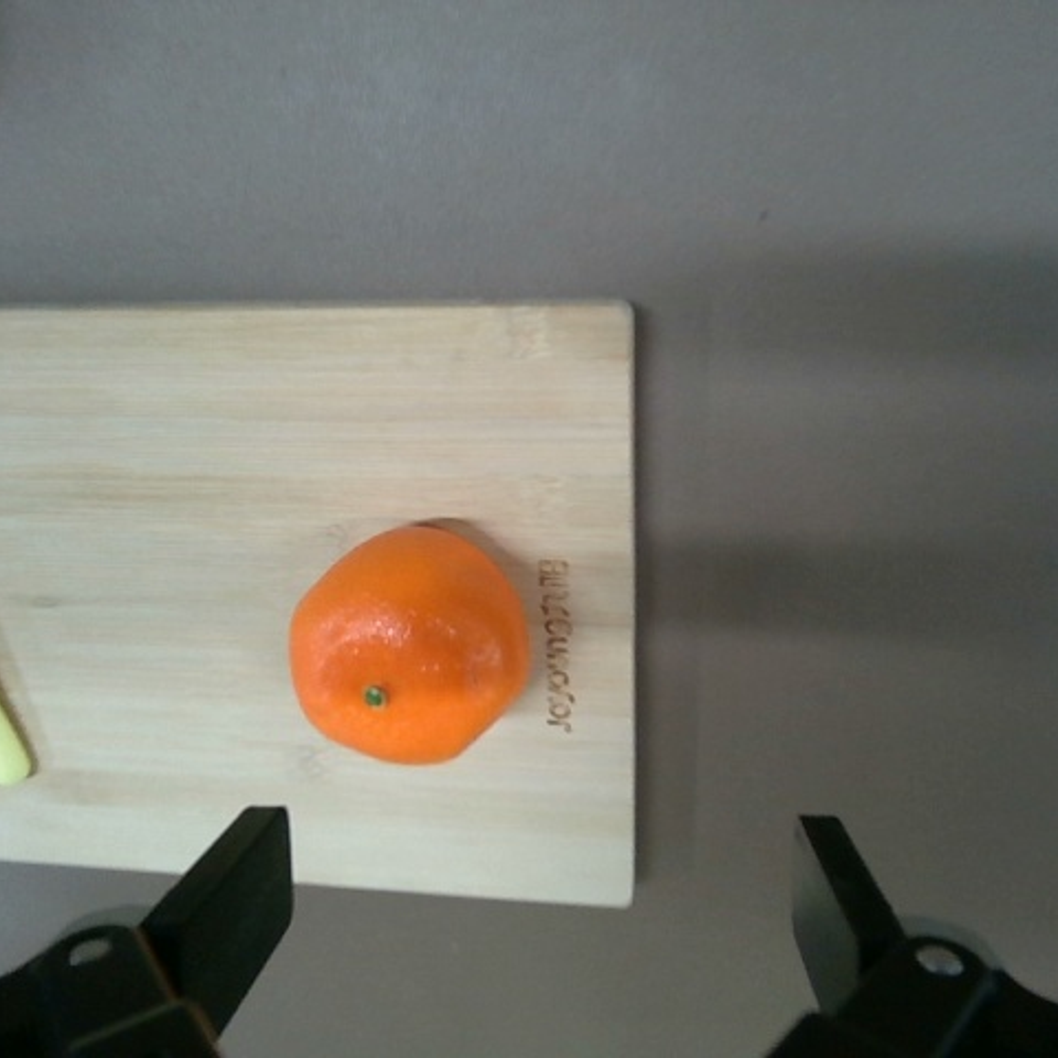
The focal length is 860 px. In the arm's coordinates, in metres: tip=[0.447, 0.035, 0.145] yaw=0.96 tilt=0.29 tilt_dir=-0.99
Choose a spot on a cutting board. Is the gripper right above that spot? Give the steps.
Cutting board: at (142, 479)
Where the gripper would land: (610, 578)
Offset right in the image ≈ -0.164 m
Offset up in the image ≈ 0.034 m
Image right, in the arm's axes = (cos(yaw), sin(yaw)) = (cos(0.96), sin(0.96)) = (0.574, 0.819)
Image up, in the arm's axes = (-sin(yaw), cos(yaw)) = (-0.819, 0.574)
Move = offset right × image right + offset up × image up = -0.164 × (0.574, 0.819) + 0.034 × (-0.819, 0.574) = (-0.122, -0.115) m
Target = tip + move = (0.447, 0.035) + (-0.122, -0.115) = (0.325, -0.080) m
Length of the move = √((-0.122)² + (-0.115)²) = 0.168 m
Lined up (within 0.02 m)? 0.168 ≥ 0.02, so no
